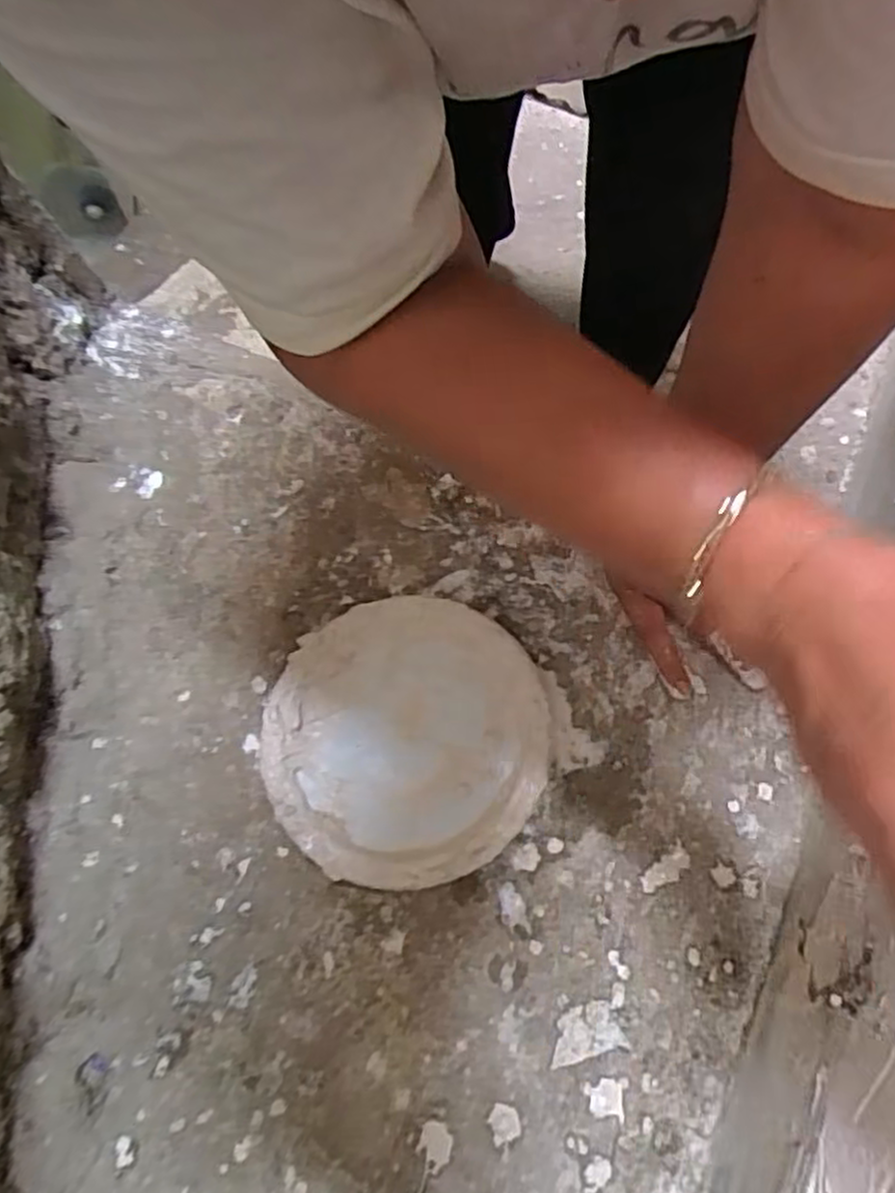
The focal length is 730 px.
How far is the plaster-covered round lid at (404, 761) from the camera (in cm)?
46.7
